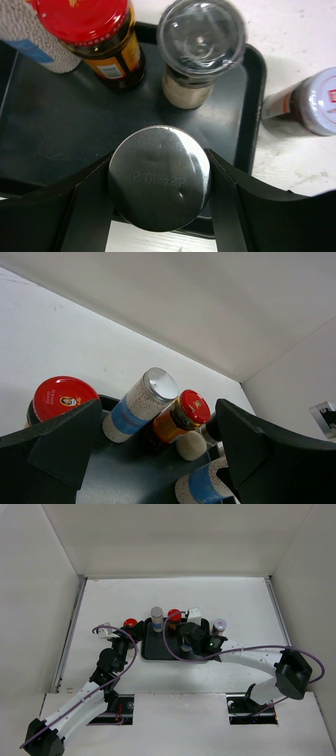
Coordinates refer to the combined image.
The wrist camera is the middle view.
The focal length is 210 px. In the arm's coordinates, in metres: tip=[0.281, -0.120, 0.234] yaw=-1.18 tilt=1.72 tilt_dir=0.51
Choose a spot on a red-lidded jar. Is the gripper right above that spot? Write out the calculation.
Red-lidded jar: pixel (59, 399)
Spot straight below the gripper: (56, 499)
Error right in the picture: about -0.058 m
Error up in the picture: about 0.038 m
Picture right, in the arm's axes = (cos(yaw), sin(yaw)) = (cos(-1.18), sin(-1.18)) = (0.381, -0.925)
Picture up, in the arm's axes = (-sin(yaw), cos(yaw)) = (0.925, 0.381)
Move = error right * picture right + error up * picture up = -0.058 * (0.381, -0.925) + 0.038 * (0.925, 0.381) = (0.013, 0.068) m
New position = tip + move = (0.281, -0.120) + (0.013, 0.068) = (0.294, -0.052) m
Length of the move = sqrt(0.013^2 + 0.068^2) = 0.069 m
Lined up (within 0.02 m)? 0.069 >= 0.02, so no
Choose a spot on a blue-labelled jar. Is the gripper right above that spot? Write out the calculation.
Blue-labelled jar: pixel (202, 485)
Spot straight below the gripper: (56, 499)
Error right in the picture: about 0.198 m
Error up in the picture: about 0.045 m
Picture right, in the arm's axes = (cos(yaw), sin(yaw)) = (cos(-1.18), sin(-1.18)) = (0.381, -0.925)
Picture up, in the arm's axes = (-sin(yaw), cos(yaw)) = (0.925, 0.381)
Move = error right * picture right + error up * picture up = 0.198 * (0.381, -0.925) + 0.045 * (0.925, 0.381) = (0.117, -0.166) m
New position = tip + move = (0.281, -0.120) + (0.117, -0.166) = (0.398, -0.286) m
Length of the move = sqrt(0.117^2 + (-0.166)^2) = 0.203 m
Lined up (within 0.02 m)? 0.203 >= 0.02, so no
